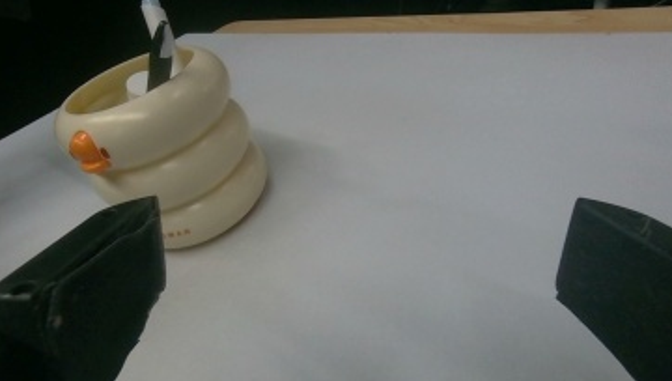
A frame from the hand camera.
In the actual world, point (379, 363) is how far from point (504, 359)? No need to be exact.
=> 5 cm
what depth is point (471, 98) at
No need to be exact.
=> 31 cm
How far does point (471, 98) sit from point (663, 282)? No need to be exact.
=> 25 cm
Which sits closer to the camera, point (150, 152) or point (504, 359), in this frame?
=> point (504, 359)
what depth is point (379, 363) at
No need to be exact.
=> 17 cm
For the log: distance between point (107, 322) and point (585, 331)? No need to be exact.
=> 17 cm
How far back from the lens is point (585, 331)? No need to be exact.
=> 16 cm
